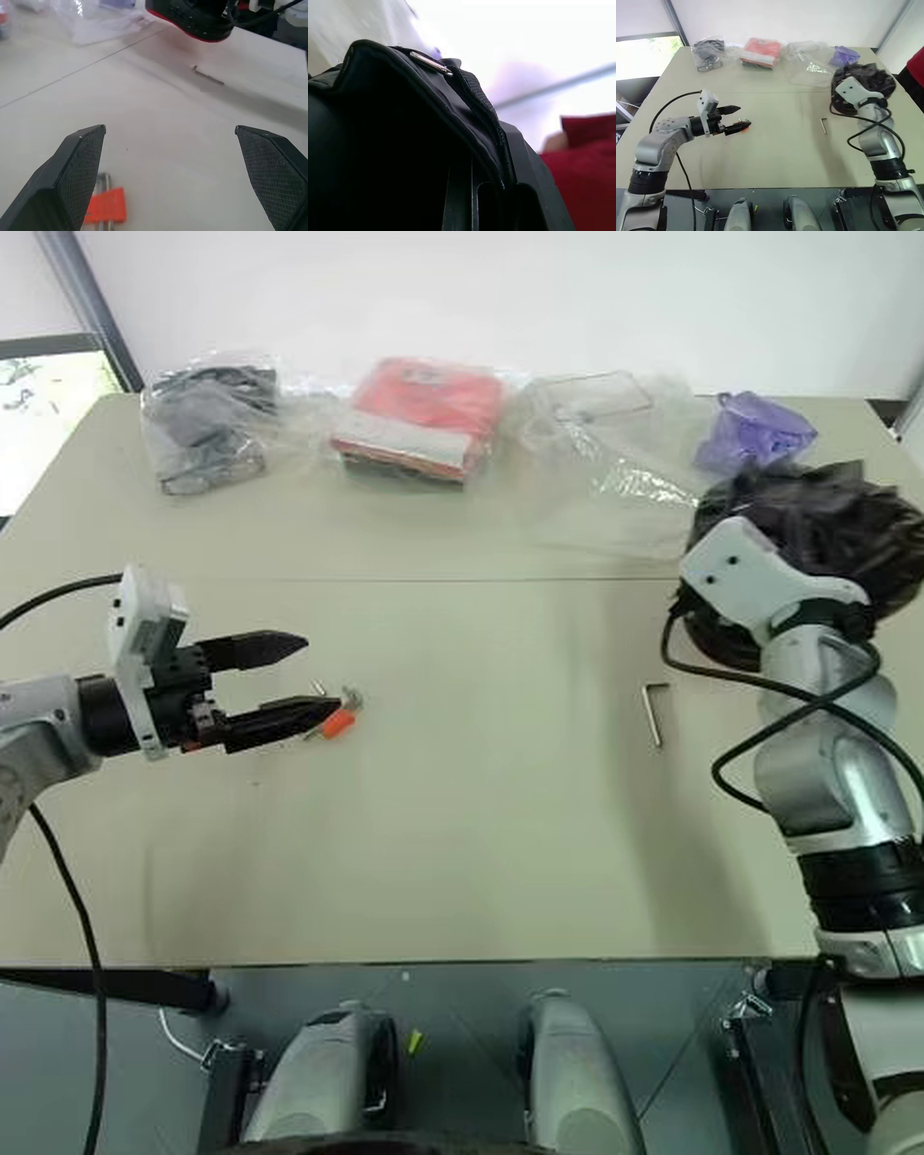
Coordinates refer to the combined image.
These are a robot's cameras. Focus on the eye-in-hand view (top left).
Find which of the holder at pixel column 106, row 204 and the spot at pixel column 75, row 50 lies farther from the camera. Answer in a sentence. Of the holder at pixel column 106, row 204 and the spot at pixel column 75, row 50, the camera is farther from the spot at pixel column 75, row 50.
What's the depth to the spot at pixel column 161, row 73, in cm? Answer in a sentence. The spot at pixel column 161, row 73 has a depth from the camera of 34.5 centimeters.
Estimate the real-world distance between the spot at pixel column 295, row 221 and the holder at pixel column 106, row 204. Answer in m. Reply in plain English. Straight-line distance, the spot at pixel column 295, row 221 to the holder at pixel column 106, row 204: 0.139 meters.
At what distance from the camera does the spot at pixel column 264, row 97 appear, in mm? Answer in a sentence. Looking through the camera, the spot at pixel column 264, row 97 is about 352 millimeters away.
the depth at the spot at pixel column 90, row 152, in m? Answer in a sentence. Along the camera's viewing axis, the spot at pixel column 90, row 152 is 0.079 meters out.
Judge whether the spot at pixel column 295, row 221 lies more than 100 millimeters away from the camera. nope
